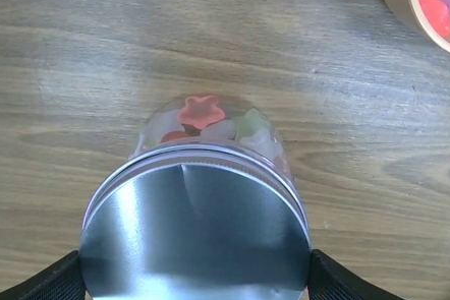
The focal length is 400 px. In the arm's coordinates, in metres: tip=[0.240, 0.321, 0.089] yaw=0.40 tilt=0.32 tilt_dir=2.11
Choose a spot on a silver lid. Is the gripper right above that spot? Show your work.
Silver lid: at (194, 240)
Where the gripper would land: (196, 260)
Error right in the picture ≈ 0.001 m
Error up in the picture ≈ 0.017 m
Picture right, in the arm's axes = (cos(yaw), sin(yaw)) = (cos(0.40), sin(0.40)) = (0.921, 0.389)
Picture up, in the arm's axes = (-sin(yaw), cos(yaw)) = (-0.389, 0.921)
Move = error right * picture right + error up * picture up = 0.001 * (0.921, 0.389) + 0.017 * (-0.389, 0.921) = (-0.006, 0.016) m
New position = tip + move = (0.240, 0.321) + (-0.006, 0.016) = (0.234, 0.337) m
Distance to move = sqrt((-0.006)^2 + 0.016^2) = 0.017 m
Lined up (within 0.02 m)? 0.017 < 0.02, so yes
